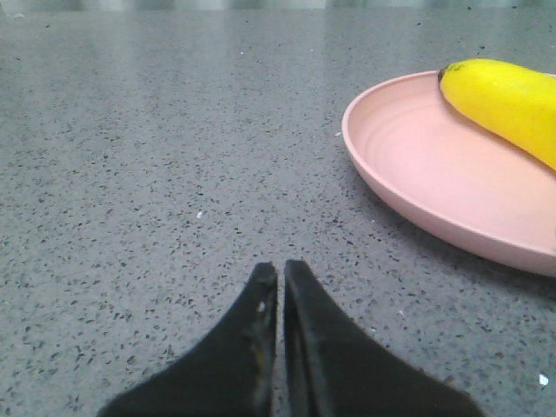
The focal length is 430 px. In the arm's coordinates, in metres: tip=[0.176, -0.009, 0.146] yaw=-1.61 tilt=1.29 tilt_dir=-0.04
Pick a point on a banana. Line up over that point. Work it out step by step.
Banana: at (509, 99)
Spot straight below the gripper: (271, 388)
Offset right in the picture ~ 0.130 m
Offset up in the picture ~ 0.152 m
Picture right, in the arm's axes = (cos(yaw), sin(yaw)) = (cos(-1.61), sin(-1.61)) = (-0.039, -0.999)
Picture up, in the arm's axes = (-sin(yaw), cos(yaw)) = (0.999, -0.039)
Move = offset right * picture right + offset up * picture up = 0.130 * (-0.039, -0.999) + 0.152 * (0.999, -0.039) = (0.147, -0.136) m
Target = tip + move = (0.176, -0.009) + (0.147, -0.136) = (0.323, -0.145) m
Length of the move = sqrt(0.147**2 + (-0.136)**2) = 0.200 m
Lined up to begin with (within 0.02 m)? 0.200 >= 0.02, so no
